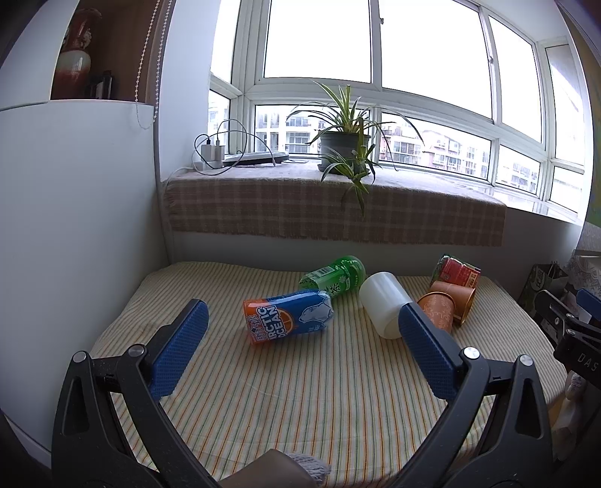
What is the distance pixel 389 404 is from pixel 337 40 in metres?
1.49

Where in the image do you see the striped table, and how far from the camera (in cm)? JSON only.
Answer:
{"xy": [300, 405], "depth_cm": 21.9}

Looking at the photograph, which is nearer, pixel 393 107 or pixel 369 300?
pixel 369 300

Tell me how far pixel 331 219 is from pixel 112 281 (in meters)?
0.49

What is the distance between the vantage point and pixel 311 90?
41.02 inches

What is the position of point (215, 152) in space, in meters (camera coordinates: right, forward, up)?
(-0.274, 0.673, 0.272)

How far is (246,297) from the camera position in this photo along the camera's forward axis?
0.41m

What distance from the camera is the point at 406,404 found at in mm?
210

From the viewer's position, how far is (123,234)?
15.16 inches

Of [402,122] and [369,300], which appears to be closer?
[369,300]

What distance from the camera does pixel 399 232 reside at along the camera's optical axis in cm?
51.2

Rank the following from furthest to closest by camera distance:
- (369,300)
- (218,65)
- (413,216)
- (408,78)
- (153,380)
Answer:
(408,78), (218,65), (413,216), (369,300), (153,380)

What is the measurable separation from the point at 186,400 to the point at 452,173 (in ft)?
5.18

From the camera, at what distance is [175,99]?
1.600ft

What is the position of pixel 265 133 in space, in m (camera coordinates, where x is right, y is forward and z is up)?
(-0.201, 1.193, 0.580)

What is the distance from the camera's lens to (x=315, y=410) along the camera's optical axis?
21.3 centimetres

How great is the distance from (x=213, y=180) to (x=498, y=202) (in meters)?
0.76

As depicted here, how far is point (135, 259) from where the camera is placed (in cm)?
42.8
